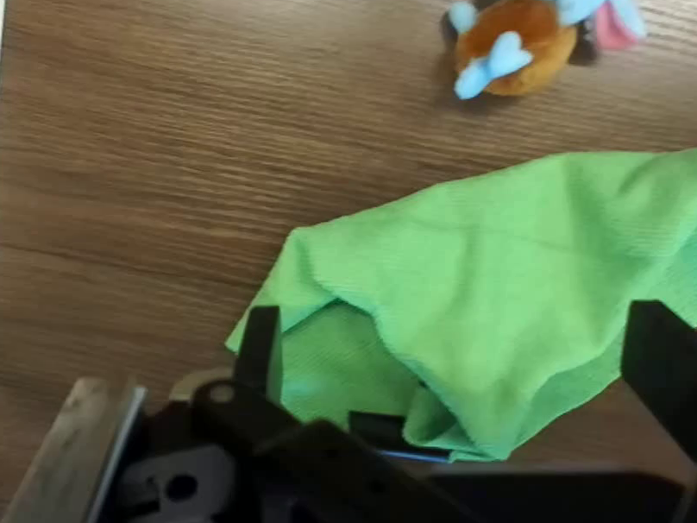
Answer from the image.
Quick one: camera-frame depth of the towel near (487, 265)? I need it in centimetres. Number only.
28.8
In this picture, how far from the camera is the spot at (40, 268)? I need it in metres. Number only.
0.303
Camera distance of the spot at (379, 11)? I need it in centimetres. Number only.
28.3
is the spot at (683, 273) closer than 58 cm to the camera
yes
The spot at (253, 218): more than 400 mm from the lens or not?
no
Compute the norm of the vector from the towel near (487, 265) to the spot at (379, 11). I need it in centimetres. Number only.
12.4
